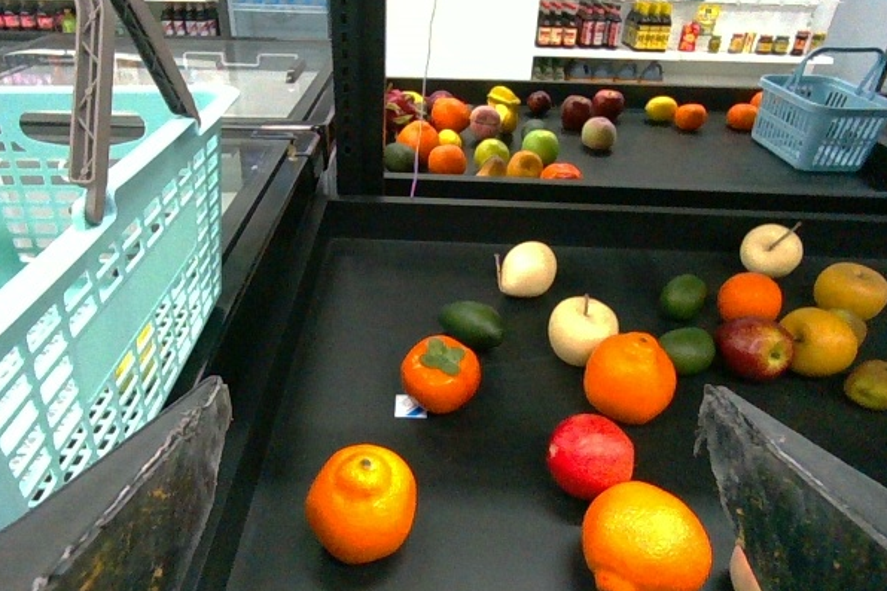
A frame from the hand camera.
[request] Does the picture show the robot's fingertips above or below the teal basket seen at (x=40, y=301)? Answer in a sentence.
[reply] The robot's fingertips appear below the teal basket seen at (x=40, y=301) in the picture.
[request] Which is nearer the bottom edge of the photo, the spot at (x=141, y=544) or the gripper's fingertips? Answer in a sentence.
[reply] The spot at (x=141, y=544) is closer to the bottom edge than the gripper's fingertips.
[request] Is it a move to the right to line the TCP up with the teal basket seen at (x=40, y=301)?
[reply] Nope
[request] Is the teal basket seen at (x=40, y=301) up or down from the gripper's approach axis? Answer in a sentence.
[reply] For pointing at the teal basket seen at (x=40, y=301), the required vertical shift in the gripper's own frame is down.
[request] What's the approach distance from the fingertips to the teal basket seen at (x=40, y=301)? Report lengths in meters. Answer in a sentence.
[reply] Along the gripper's pointing direction, the teal basket seen at (x=40, y=301) lies ahead of the fingertips by 0.125 meters.
